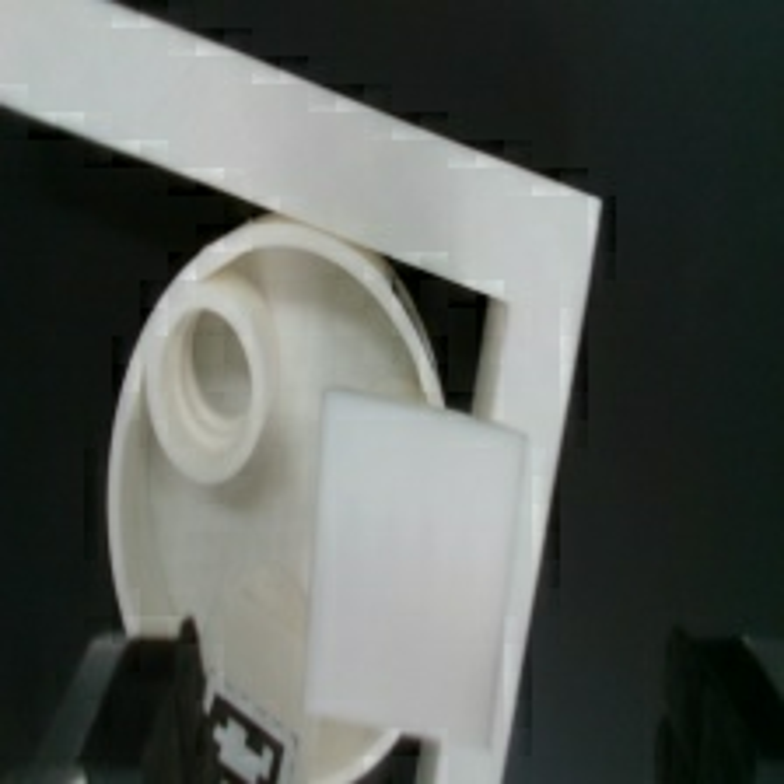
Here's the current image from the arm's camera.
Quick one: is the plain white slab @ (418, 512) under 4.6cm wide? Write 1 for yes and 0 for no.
1
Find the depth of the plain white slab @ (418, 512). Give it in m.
Roughly 0.09m
